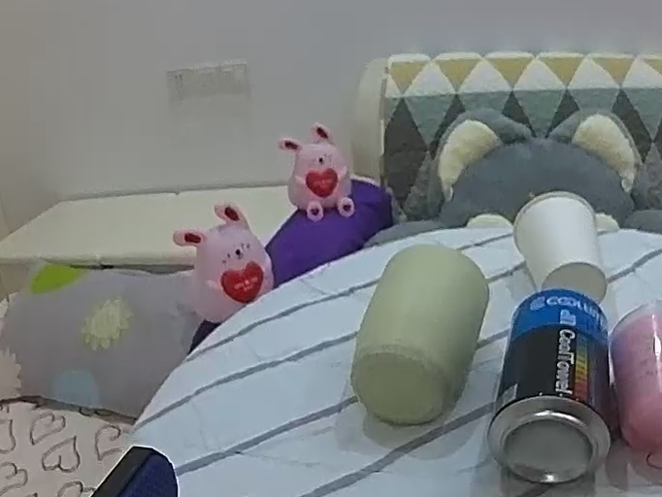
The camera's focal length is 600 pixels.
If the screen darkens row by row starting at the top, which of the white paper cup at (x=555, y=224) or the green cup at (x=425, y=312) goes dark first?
the white paper cup

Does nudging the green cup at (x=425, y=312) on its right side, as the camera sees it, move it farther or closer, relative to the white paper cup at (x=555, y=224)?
farther

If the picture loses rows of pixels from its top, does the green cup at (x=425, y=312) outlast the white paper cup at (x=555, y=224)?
yes

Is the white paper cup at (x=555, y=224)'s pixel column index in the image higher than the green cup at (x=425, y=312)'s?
yes

